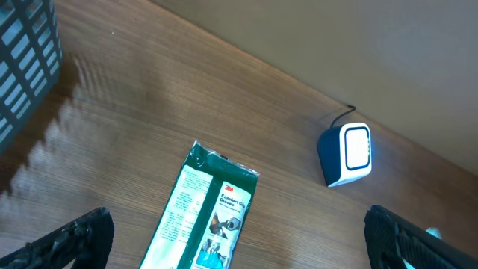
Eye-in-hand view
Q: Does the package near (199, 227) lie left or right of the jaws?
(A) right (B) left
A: (B) left
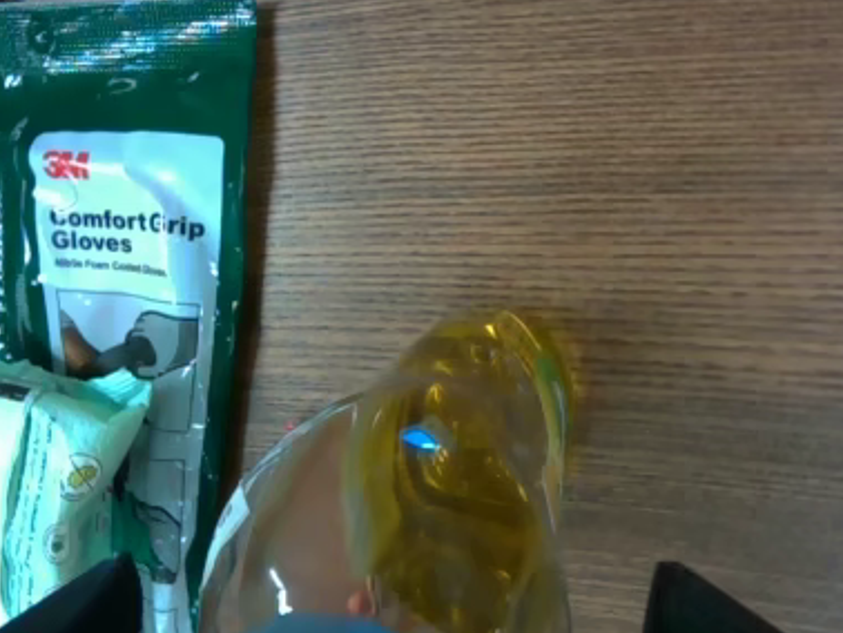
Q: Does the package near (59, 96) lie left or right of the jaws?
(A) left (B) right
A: (A) left
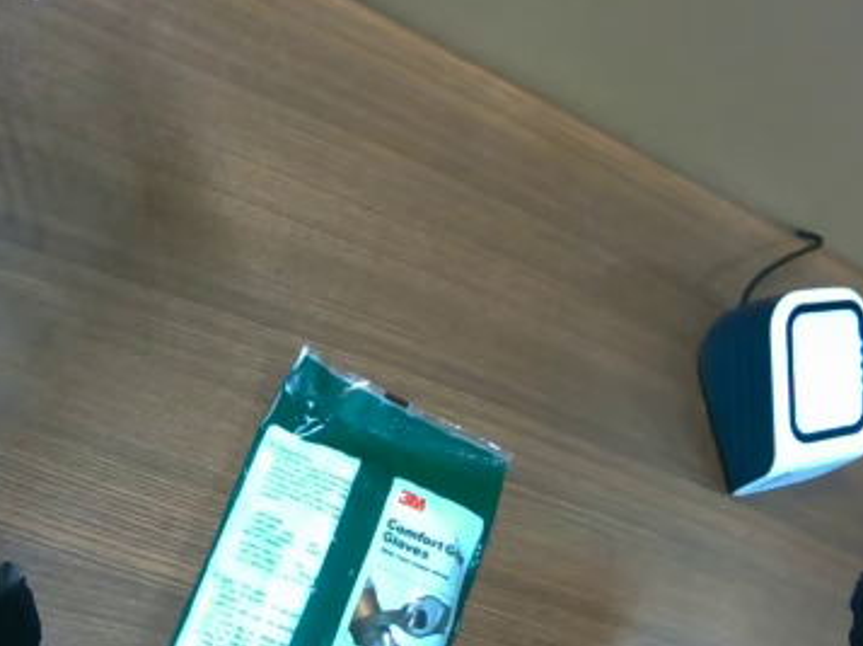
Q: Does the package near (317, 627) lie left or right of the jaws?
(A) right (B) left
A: (B) left
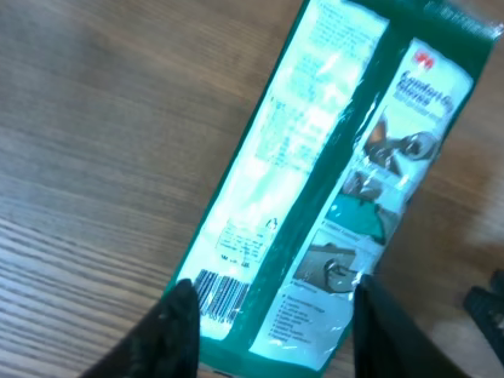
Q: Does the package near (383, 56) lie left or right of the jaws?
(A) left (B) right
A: (B) right
